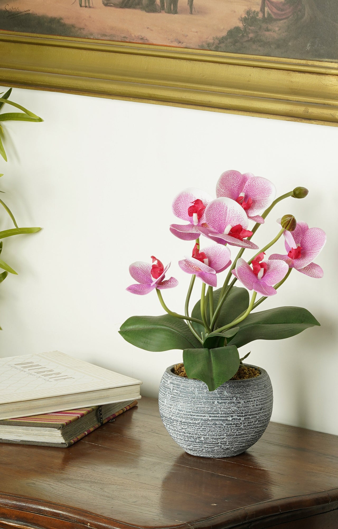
How wide is the potted orchid arrangement, so I know how far to open the claw? Report lengths in millimetres.
Answer: 218mm or so.
Quick one: the potted orchid arrangement or the green flower stem @ column 239, row 255, which is bigger?
Answer: The potted orchid arrangement.
Check the length of the gray ceramic pot. Report lengths in millimetres.
Answer: I'd say 125mm.
How far is the gray ceramic pot from me, looking through this camera? Report lengths in millimetres.
Answer: Maybe 943mm.
